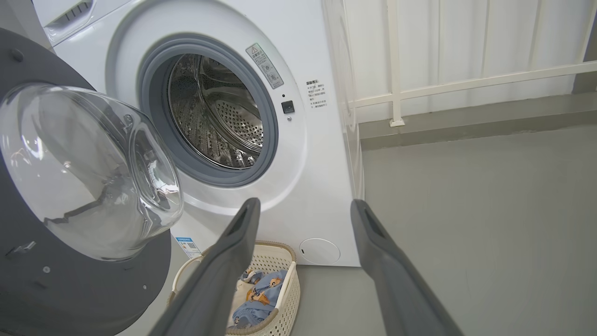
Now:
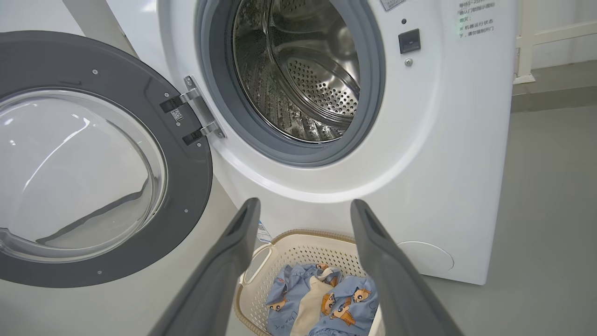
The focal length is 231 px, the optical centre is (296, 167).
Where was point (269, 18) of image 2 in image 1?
[200, 68]
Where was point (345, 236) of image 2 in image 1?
[262, 243]
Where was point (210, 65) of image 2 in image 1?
[148, 106]
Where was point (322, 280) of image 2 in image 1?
[247, 281]
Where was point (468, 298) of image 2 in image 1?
[351, 279]
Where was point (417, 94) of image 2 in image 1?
[297, 137]
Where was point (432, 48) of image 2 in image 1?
[300, 112]
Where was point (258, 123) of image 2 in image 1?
[189, 152]
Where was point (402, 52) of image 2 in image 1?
[284, 112]
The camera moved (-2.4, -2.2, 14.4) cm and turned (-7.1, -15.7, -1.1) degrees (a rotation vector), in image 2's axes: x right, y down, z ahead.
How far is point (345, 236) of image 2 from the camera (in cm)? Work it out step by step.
In image 1: (262, 243)
Lens distortion: small
Without the rotation = (262, 243) rotated by (7.1, 15.7, 1.1) degrees = (325, 212)
Shift in y = 212 - 236 = -24 px
Pixels from centre = 212 - 167 = 45 px
Depth = (focal length * move down - pixels from centre * move ahead) / shift = (231 * (-2.2) - 45 * 14.4) / (-24) = (-508.2 - 648) / (-24) = -1156.2 / (-24) = 48.2 cm
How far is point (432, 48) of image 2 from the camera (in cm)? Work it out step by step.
In image 1: (300, 112)
Lens distortion: small
Without the rotation = (300, 112) rotated by (7.1, 15.7, 1.1) degrees = (368, 78)
Shift in x = 368 - 432 = -64 px
Pixels from centre = 368 - 296 = 72 px
Depth = (focal length * move right - pixels from centre * move ahead) / shift = (231 * (-2.4) - 72 * 14.4) / (-64) = (-554.4 - 1036.8) / (-64) = -1591.2 / (-64) = 24.9 cm
